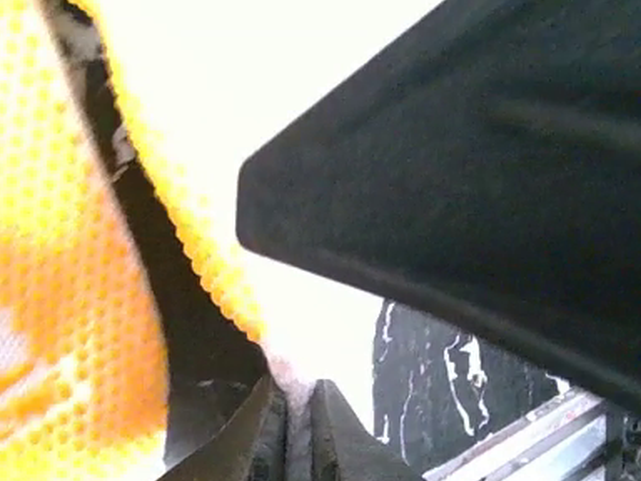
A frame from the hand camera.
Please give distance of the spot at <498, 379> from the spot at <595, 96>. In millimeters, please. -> 217
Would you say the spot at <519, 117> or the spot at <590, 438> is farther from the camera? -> spot at <590, 438>
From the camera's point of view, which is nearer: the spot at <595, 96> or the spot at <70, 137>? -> spot at <595, 96>
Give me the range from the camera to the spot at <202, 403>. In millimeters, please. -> 181
